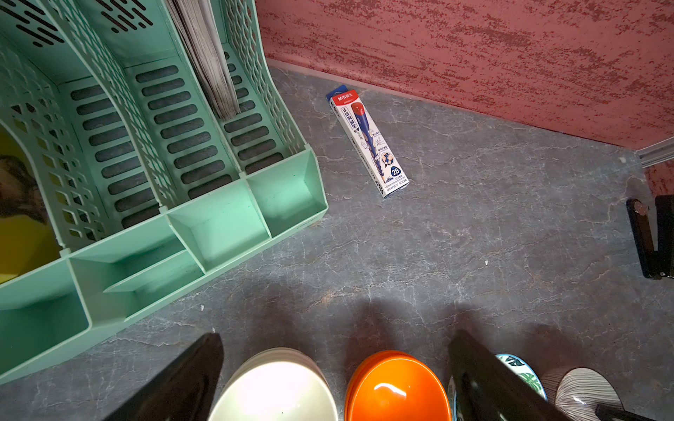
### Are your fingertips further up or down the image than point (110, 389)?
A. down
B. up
B.

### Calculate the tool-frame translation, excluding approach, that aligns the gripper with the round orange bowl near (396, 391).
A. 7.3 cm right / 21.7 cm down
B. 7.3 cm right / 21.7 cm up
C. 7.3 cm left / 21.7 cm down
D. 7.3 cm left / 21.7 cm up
A.

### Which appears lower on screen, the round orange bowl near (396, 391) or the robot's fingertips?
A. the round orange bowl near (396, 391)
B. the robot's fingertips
A.

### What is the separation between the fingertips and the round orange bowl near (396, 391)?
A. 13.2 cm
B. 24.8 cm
B.

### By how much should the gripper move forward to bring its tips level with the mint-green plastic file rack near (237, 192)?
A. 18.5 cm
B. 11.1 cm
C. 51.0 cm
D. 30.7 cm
A.

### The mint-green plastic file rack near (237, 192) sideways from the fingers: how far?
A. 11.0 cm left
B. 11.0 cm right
A.

